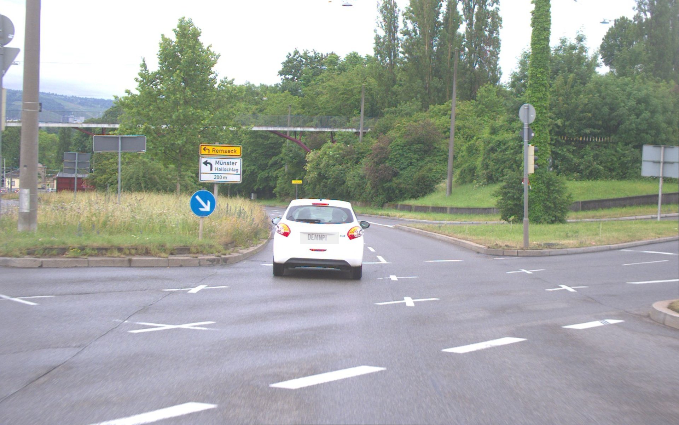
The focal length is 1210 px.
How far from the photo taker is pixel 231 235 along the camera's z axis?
2818 cm

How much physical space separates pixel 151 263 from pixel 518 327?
32.1ft

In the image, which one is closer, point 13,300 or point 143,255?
point 13,300

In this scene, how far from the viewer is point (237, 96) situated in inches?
2642

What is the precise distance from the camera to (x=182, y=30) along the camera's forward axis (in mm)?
66288

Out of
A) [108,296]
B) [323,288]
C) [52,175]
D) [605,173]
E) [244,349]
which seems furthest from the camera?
[605,173]

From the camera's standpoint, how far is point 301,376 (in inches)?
413

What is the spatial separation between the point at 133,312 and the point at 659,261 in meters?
21.6

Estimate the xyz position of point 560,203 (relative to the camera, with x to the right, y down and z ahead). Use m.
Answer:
(10.42, -0.23, 56.50)

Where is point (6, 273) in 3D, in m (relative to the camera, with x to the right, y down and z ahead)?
(-5.29, 1.05, 19.37)

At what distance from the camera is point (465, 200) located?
7966cm

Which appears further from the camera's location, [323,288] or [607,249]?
[607,249]

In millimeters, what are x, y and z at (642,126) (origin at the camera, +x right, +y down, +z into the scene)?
(19598, -5225, 77900)

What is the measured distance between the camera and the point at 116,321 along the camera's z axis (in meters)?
14.2

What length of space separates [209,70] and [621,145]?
94.7 feet

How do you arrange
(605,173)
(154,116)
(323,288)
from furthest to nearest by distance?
(605,173) > (154,116) > (323,288)

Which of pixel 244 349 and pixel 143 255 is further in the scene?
pixel 143 255

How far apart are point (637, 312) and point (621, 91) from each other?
206 ft

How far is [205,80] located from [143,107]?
4266 millimetres

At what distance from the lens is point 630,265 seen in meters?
31.9

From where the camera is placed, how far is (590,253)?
1449 inches

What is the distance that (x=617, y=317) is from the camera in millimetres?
17124

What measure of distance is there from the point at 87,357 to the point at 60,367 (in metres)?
0.64
